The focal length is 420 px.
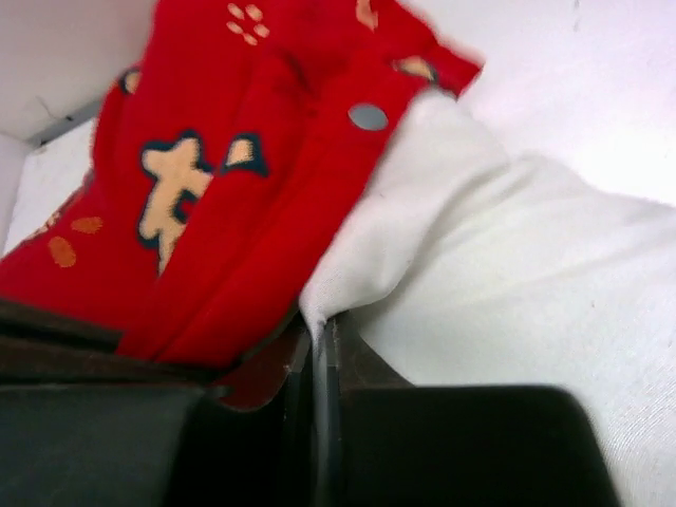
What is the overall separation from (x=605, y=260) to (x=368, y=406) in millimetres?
180

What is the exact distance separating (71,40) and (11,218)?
0.324 meters

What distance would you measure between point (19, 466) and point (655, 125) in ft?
1.126

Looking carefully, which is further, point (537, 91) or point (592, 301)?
point (537, 91)

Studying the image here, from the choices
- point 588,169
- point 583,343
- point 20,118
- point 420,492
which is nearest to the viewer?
point 420,492

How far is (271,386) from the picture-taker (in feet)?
0.250

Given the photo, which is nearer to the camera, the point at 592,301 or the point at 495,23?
the point at 592,301

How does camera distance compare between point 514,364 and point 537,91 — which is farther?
point 537,91

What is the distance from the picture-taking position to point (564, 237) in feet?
0.600

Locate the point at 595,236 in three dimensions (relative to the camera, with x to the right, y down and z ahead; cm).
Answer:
(11.2, -0.9, 18.2)

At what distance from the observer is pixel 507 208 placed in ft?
0.624

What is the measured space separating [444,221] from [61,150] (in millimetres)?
723

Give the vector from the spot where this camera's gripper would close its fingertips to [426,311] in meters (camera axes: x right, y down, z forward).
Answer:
(0.042, 0.004, 0.032)

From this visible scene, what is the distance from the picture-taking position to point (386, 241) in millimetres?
156

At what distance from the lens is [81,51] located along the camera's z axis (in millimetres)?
565

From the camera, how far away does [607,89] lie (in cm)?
28.8

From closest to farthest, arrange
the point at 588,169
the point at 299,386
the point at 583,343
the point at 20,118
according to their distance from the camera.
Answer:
the point at 299,386 → the point at 583,343 → the point at 588,169 → the point at 20,118

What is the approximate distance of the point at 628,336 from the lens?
16.6cm

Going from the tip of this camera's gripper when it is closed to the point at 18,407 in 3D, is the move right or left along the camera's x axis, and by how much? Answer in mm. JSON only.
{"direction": "left", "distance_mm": 21}

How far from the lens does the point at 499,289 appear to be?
17.8cm

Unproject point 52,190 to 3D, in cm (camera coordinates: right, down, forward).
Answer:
(-45.6, -10.4, 65.4)

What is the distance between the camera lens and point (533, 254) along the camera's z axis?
181 mm

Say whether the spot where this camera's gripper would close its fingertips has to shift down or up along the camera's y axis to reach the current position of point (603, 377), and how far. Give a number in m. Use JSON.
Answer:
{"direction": "down", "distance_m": 0.029}

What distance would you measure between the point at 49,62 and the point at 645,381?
75.1 centimetres

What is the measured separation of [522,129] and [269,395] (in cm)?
30.5

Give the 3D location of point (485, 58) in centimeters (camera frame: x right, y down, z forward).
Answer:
(12.0, -16.4, 34.2)

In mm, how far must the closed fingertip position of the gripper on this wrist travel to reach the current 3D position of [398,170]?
69
